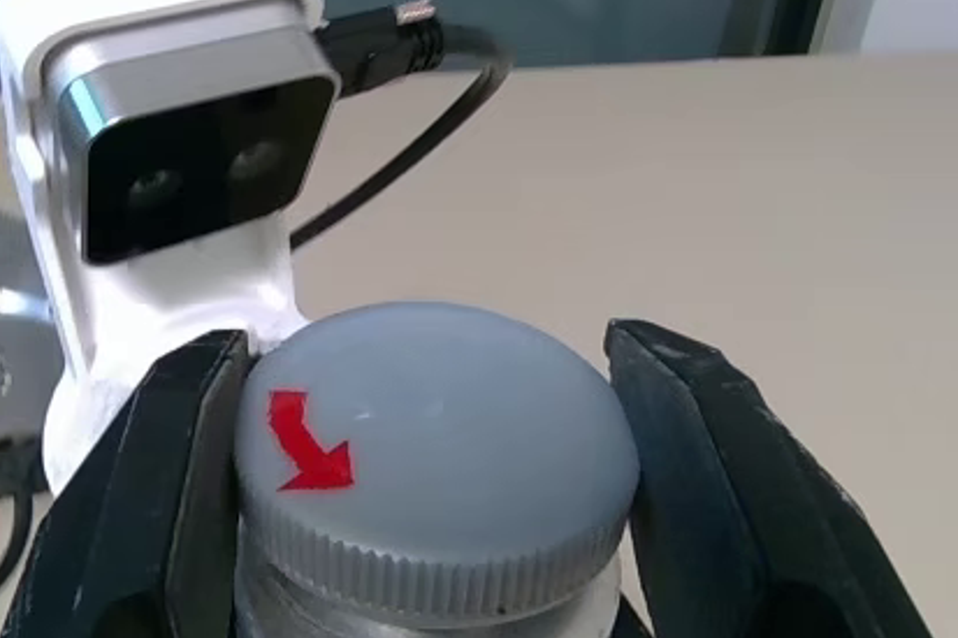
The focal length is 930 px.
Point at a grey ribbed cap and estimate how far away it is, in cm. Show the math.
Position in the image: (439, 432)
Endpoints: (238, 449), (636, 475)
Span in pixels = sqrt((636 - 238)^2 + (475 - 449)^2) = 399 px
Real span ≈ 4.6 cm
Distance = focal length * real span / span in pixels = 930 * 4.6 / 399 = 10.7 cm
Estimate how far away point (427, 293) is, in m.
0.46
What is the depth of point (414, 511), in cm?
9.8
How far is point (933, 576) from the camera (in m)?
0.30
